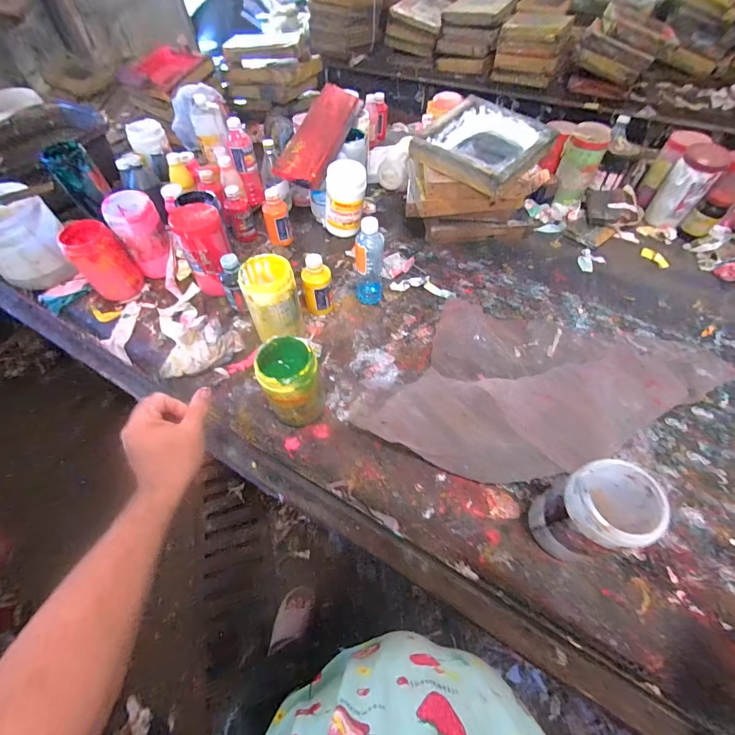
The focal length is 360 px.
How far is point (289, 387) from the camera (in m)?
0.540
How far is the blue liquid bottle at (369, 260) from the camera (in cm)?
73.3
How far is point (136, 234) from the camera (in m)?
0.736
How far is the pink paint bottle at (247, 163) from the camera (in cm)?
92.9
